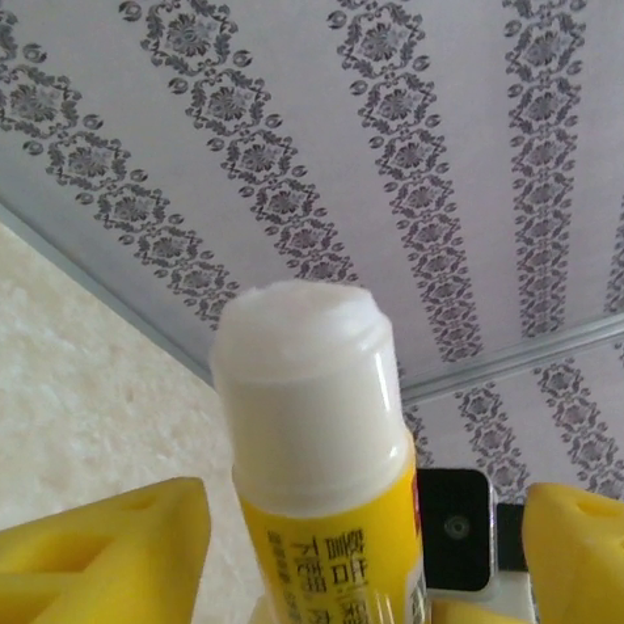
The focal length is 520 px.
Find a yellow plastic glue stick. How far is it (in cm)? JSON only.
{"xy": [302, 361], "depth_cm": 6.2}
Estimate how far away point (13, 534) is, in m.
0.070
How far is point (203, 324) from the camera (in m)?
0.654
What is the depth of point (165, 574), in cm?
7.7
